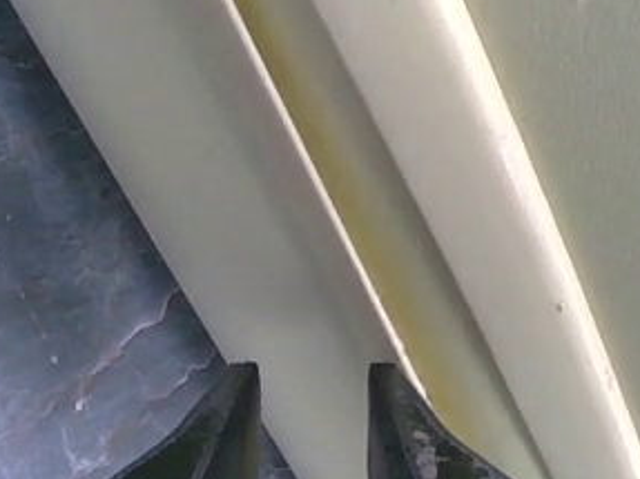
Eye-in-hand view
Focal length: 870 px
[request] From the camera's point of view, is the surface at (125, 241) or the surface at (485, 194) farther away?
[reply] surface at (125, 241)
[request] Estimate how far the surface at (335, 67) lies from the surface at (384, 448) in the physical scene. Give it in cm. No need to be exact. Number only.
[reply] 5
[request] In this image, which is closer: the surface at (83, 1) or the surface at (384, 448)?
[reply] surface at (384, 448)
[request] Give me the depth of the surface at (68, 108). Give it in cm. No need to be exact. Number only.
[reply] 22
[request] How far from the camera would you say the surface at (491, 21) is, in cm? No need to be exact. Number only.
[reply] 11
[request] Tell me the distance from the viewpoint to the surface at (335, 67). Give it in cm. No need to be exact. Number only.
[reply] 12
